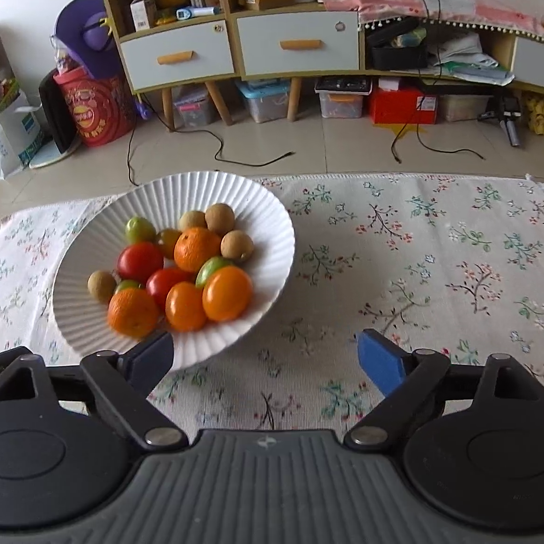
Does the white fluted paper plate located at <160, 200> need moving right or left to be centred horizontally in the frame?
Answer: Right
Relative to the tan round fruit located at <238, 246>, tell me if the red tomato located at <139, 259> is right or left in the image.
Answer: Left
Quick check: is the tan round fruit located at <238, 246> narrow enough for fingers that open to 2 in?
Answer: Yes
